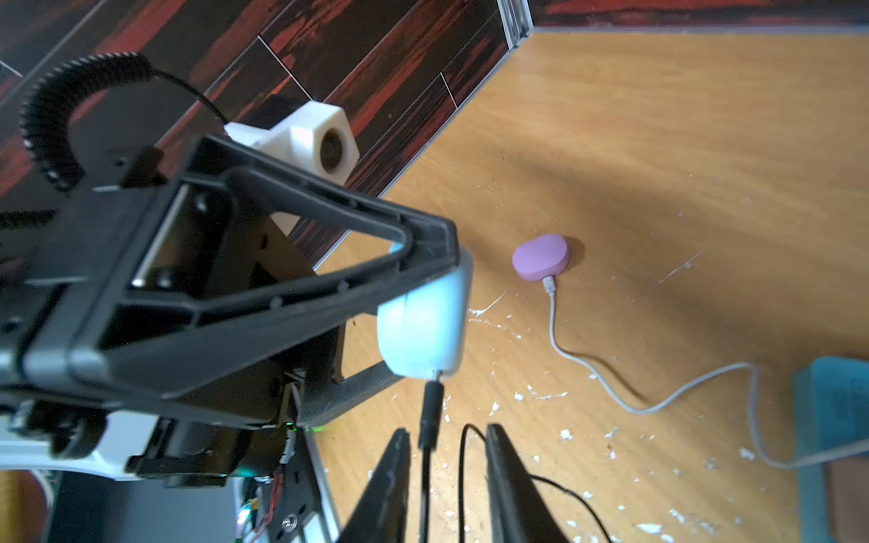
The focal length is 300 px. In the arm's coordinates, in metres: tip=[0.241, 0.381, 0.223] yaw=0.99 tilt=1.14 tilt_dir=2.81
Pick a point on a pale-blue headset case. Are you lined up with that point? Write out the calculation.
Pale-blue headset case: pixel (423, 324)
Where the gripper would land if it went straight down: (562, 478)
Error right in the picture ≈ 0.008 m (as if seen from straight overhead; perspective puts the point's pixel left of the landing spot)
Error up in the picture ≈ 0.024 m
Picture right, in the arm's axes = (cos(yaw), sin(yaw)) = (cos(0.99), sin(0.99)) = (0.549, 0.836)
Picture up, in the arm's axes = (-sin(yaw), cos(yaw)) = (-0.836, 0.549)
Move = error right · picture right + error up · picture up = 0.008 · (0.549, 0.836) + 0.024 · (-0.836, 0.549) = (-0.016, 0.020) m
Goal = tip + move = (0.241, 0.381) + (-0.016, 0.020) = (0.225, 0.401) m
Length of the move = √((-0.016)² + 0.020²) = 0.026 m
Lined up (within 0.02 m)? 0.026 ≥ 0.02, so no
